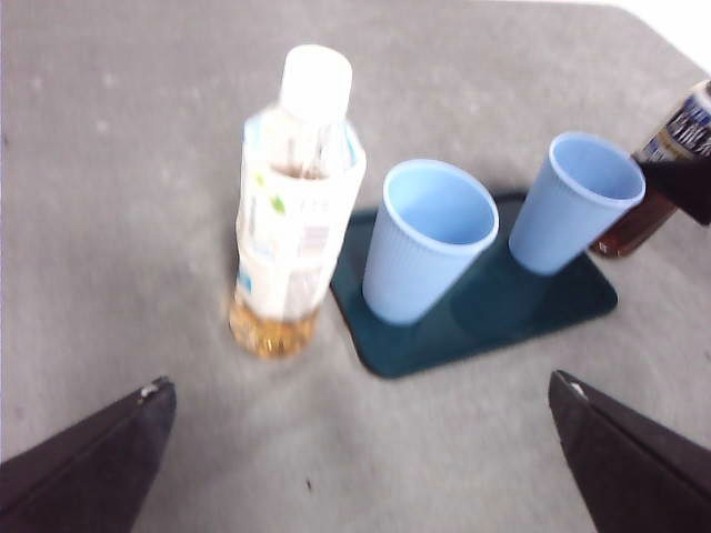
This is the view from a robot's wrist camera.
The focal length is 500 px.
**Question:** If the robot visits the blue cup at x=438, y=215 first and then the bottle at x=302, y=152, which way does it travel between them, right or left?
1. right 2. left
**Answer:** 2. left

**Question:** Suppose a leash fixed at the camera lets a toy go as far as the bottle at x=302, y=152 at most. Could the toy get to the blue cup at x=438, y=215?
1. no 2. yes
**Answer:** 1. no

**Question:** To get the bottle at x=302, y=152 sharp after focusing on the blue cup at x=438, y=215, would the focus have to move closer in?
1. yes 2. no
**Answer:** 1. yes

